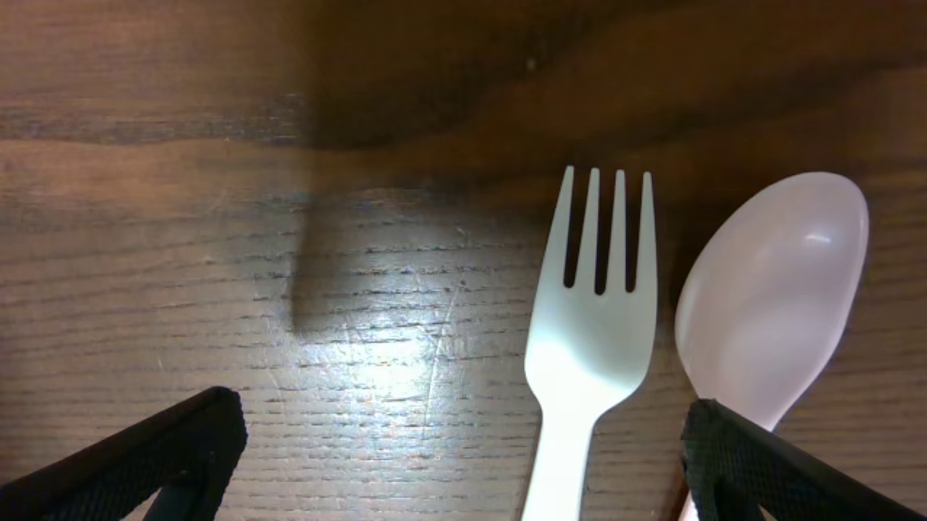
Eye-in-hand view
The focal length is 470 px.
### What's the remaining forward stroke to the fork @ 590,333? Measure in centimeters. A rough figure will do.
1 cm from the fingertips.

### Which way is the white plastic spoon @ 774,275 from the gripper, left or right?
Looks like right.

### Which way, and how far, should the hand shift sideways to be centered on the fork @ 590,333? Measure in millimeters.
Roughly 27 mm right for the fork @ 590,333.

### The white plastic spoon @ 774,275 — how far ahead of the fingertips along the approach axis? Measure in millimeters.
13 mm or so.

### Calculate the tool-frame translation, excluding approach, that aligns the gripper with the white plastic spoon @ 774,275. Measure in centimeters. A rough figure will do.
You'd move 6 cm right and 3 cm up.

